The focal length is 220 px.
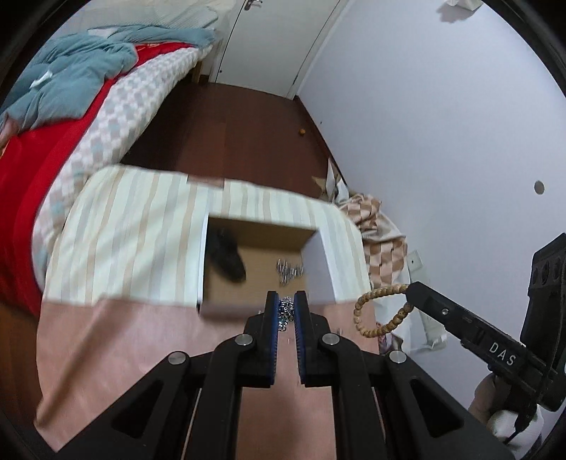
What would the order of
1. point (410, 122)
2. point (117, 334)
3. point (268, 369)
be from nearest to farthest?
point (268, 369) → point (117, 334) → point (410, 122)

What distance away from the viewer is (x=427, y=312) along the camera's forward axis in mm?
130

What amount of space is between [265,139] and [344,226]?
113.8cm

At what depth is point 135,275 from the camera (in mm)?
238

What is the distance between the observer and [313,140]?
5.310 ft

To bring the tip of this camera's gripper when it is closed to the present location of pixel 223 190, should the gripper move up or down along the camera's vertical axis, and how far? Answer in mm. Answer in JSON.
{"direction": "up", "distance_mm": 128}

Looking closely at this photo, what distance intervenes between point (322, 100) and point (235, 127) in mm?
802

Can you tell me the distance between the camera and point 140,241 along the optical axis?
0.27m

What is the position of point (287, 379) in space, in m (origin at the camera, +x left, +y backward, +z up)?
(-0.004, -0.261, -0.196)

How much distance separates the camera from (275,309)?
108 millimetres

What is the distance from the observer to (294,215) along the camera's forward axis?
42.9 cm

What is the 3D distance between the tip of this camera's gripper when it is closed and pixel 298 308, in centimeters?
2.4

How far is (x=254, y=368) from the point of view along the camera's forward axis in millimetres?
69

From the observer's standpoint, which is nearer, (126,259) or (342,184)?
(126,259)

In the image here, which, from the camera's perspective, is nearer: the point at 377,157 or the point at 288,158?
the point at 377,157

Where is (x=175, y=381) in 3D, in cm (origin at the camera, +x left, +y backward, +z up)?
(3.7, -5.6, -4.9)

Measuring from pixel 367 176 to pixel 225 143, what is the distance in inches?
33.61

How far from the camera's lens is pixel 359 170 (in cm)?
117.6

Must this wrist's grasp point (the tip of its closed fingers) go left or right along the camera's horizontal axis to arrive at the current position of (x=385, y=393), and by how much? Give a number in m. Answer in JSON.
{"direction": "right", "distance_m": 0.037}

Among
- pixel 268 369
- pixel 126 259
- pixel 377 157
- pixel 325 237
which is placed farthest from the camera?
pixel 377 157

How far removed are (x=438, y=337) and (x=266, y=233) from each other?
790 mm

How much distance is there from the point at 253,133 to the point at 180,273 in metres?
1.31

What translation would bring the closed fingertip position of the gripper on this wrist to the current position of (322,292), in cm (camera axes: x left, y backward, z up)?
(-5.7, -18.1, -4.3)

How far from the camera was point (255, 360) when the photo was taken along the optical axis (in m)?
0.07

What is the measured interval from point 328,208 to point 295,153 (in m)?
1.06

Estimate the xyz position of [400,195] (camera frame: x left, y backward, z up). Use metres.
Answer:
(-0.547, -0.901, 0.211)

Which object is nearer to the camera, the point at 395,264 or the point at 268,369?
the point at 268,369
